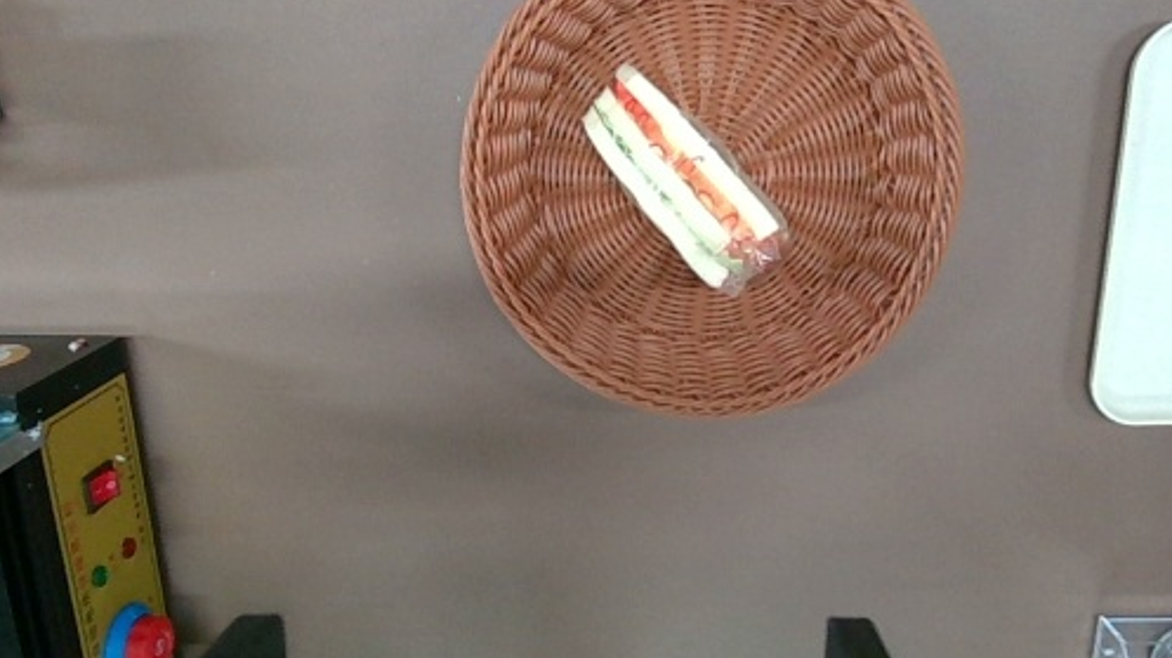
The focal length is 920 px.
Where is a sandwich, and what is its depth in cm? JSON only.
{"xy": [680, 178], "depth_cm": 49.9}
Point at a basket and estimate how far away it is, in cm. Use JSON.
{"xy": [578, 267], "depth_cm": 59.5}
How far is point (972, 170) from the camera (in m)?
0.584
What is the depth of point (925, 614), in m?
0.680
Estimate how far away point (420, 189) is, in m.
0.594
